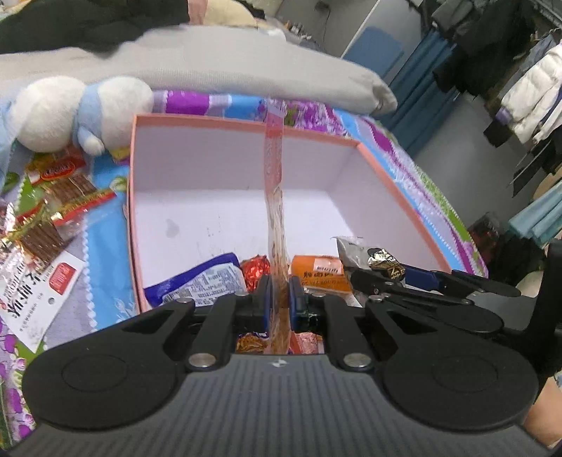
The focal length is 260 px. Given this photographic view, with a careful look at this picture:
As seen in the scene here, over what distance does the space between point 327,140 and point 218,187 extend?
17.2cm

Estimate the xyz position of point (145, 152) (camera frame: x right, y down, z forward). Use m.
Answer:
(-0.151, -0.077, 0.261)

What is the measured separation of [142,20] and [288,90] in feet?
1.535

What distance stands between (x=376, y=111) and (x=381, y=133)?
208 millimetres

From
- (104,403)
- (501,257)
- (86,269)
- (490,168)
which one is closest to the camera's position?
(104,403)

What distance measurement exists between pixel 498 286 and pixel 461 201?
2.221 metres

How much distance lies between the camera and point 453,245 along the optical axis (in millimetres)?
565

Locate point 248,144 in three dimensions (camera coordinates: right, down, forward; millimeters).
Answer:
(-40, -95, 317)

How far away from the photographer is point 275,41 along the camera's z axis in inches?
29.56

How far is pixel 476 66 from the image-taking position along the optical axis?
0.882 metres

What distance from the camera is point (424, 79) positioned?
5.896ft

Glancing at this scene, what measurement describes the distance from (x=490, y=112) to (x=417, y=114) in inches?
38.30

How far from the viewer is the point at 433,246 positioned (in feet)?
1.006

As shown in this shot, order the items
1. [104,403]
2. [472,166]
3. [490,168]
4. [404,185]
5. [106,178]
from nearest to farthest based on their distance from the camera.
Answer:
[104,403] < [106,178] < [404,185] < [490,168] < [472,166]

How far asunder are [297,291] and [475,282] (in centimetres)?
17.8

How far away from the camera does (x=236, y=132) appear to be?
29.5cm

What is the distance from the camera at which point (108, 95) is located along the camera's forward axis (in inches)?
9.91

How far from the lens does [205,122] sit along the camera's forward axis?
267mm

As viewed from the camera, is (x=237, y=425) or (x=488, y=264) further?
(x=488, y=264)

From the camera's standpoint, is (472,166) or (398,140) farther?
(398,140)

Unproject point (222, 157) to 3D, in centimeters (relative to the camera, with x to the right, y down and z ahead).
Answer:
(-7.3, -7.9, 32.0)

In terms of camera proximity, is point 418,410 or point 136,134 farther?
point 136,134

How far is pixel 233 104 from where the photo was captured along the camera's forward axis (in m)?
0.440
